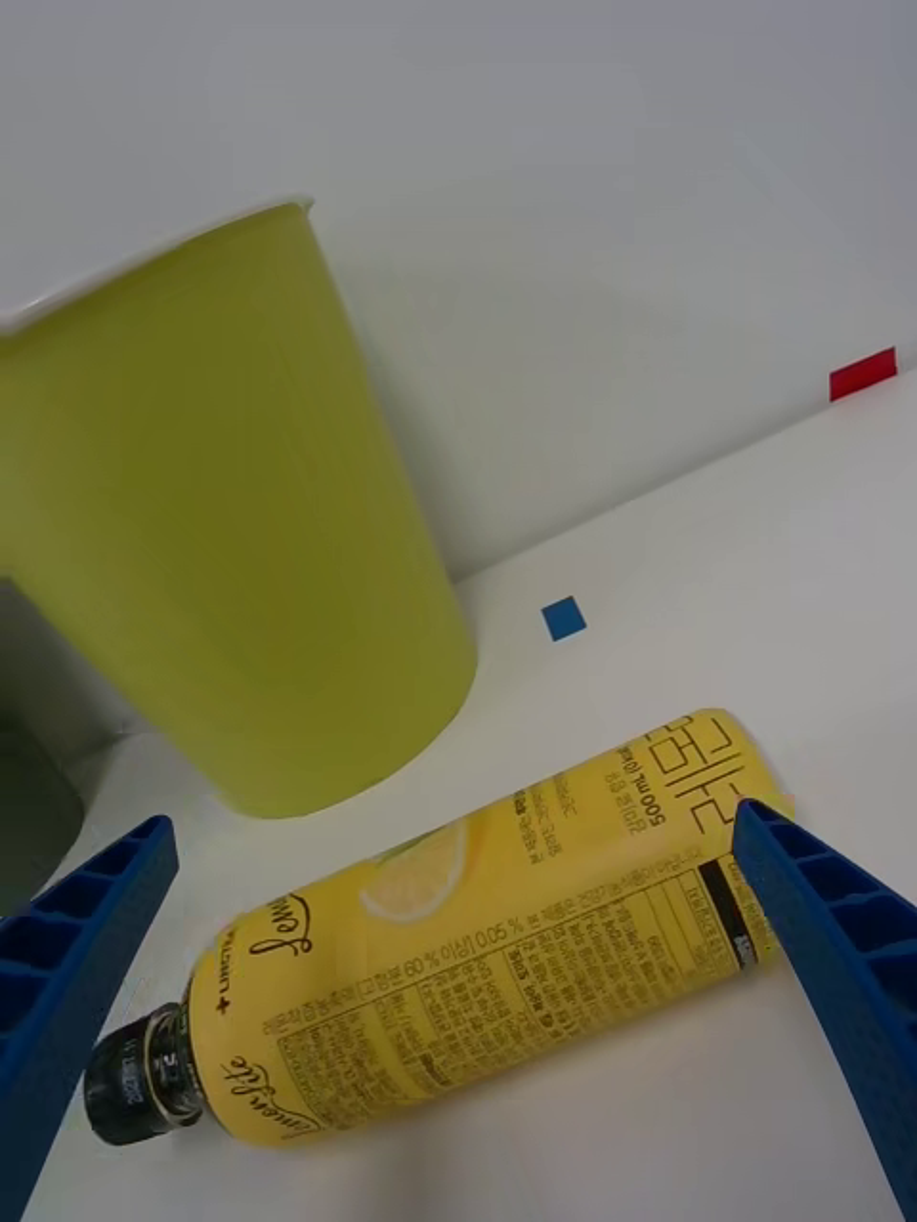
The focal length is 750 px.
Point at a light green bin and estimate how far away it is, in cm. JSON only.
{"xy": [222, 554], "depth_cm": 28.5}
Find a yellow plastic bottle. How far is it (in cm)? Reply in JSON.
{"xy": [497, 938], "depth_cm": 17.8}
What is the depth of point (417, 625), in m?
0.35
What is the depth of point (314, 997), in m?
0.18
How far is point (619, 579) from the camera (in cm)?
40.6
